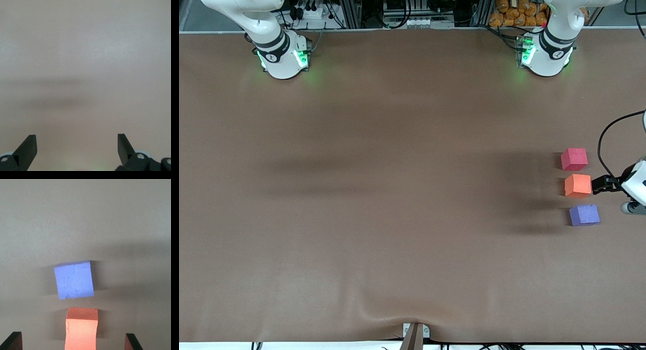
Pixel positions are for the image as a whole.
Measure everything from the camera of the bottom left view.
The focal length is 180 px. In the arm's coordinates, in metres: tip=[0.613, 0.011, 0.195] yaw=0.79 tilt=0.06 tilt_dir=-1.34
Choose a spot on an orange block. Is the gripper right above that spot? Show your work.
Orange block: pixel (81, 329)
Spot straight below the gripper: (83, 293)
Gap right in the picture ≈ -0.002 m
Gap up in the picture ≈ -0.054 m
Picture right, in the arm's axes = (cos(yaw), sin(yaw)) = (cos(0.79), sin(0.79)) = (0.704, 0.710)
Picture up, in the arm's axes = (-sin(yaw), cos(yaw)) = (-0.710, 0.704)
Move = gap right * picture right + gap up * picture up = -0.002 * (0.704, 0.710) + (-0.054) * (-0.710, 0.704) = (0.037, -0.039) m
Goal = tip + move = (0.613, 0.011) + (0.037, -0.039) = (0.650, -0.028) m
Length of the move = sqrt(0.037^2 + (-0.039)^2) = 0.054 m
Lined up (within 0.02 m)? 0.054 >= 0.02, so no
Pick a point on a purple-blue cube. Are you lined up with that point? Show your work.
Purple-blue cube: pixel (73, 279)
Spot straight below the gripper: (83, 293)
Gap right in the picture ≈ -0.013 m
Gap up in the picture ≈ 0.040 m
Picture right, in the arm's axes = (cos(yaw), sin(yaw)) = (cos(0.79), sin(0.79)) = (0.704, 0.710)
Picture up, in the arm's axes = (-sin(yaw), cos(yaw)) = (-0.710, 0.704)
Move = gap right * picture right + gap up * picture up = -0.013 * (0.704, 0.710) + 0.040 * (-0.710, 0.704) = (-0.038, 0.019) m
Goal = tip + move = (0.613, 0.011) + (-0.038, 0.019) = (0.575, 0.030) m
Length of the move = sqrt((-0.038)^2 + 0.019^2) = 0.042 m
Lined up (within 0.02 m)? 0.042 >= 0.02, so no
